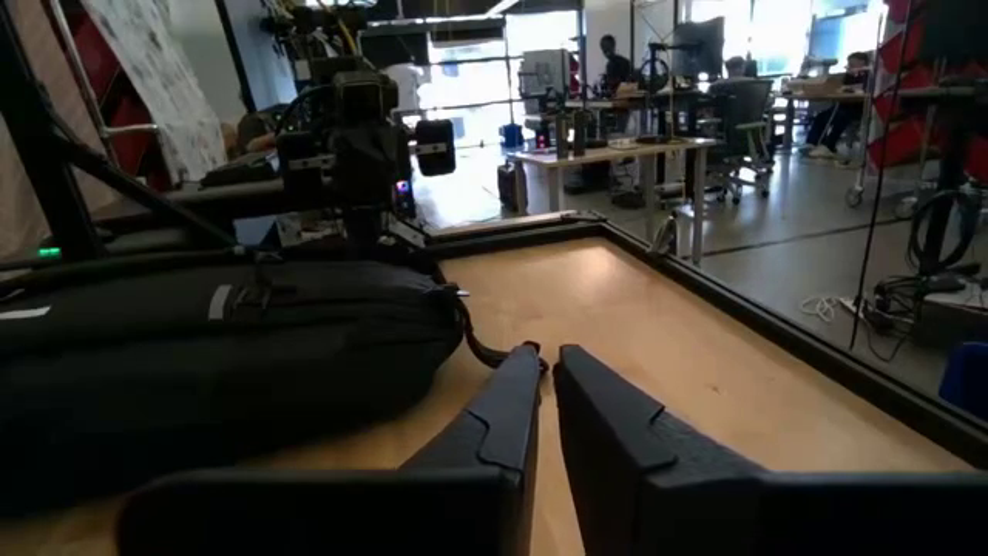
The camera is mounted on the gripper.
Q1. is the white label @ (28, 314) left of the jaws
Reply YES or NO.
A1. YES

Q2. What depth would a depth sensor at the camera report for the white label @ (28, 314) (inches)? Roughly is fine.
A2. 13

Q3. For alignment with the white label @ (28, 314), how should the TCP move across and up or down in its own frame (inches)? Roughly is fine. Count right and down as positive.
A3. -12, 3

